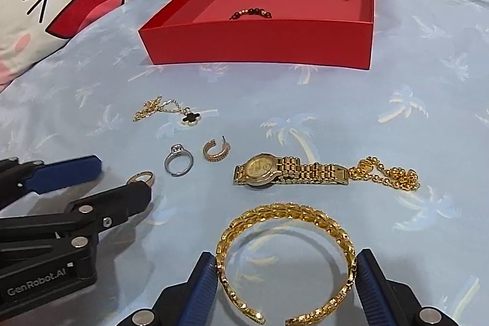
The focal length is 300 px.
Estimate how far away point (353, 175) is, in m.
0.178
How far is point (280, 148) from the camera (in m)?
0.198
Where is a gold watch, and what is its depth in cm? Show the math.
Location: (264, 170)
Edges: (234, 170), (346, 168)
Size in the image = sqrt((346 - 234)**2 + (170 - 168)**2) = 112 px
Actual size ~ 6.8 cm
Distance from the camera = focal length * actual size / size in the image = 300 * 6.8 / 112 = 18.2 cm
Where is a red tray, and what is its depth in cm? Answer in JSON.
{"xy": [310, 27], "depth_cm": 23.2}
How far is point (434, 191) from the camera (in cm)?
16.6
